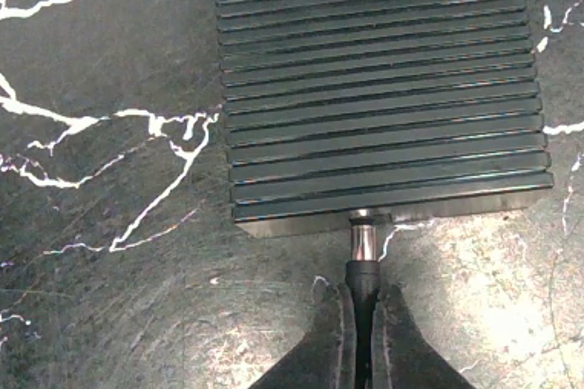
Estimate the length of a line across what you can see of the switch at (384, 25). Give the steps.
Physical size ≈ 6.5 cm
Edge pixels: (218, 40), (527, 14)
Size in the image = sqrt((527 - 218)^2 + (40 - 14)^2) = 310 px
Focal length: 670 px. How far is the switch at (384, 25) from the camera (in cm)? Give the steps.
Depth = focal length * physical size / size in the image = 670 * 6.5 / 310 = 14.0 cm
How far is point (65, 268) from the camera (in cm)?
16.1
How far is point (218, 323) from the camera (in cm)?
15.8
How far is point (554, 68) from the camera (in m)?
0.163
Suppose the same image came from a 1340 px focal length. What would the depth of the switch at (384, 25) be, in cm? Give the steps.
Depth = focal length * physical size / size in the image = 1340 * 6.5 / 310 = 28.1 cm
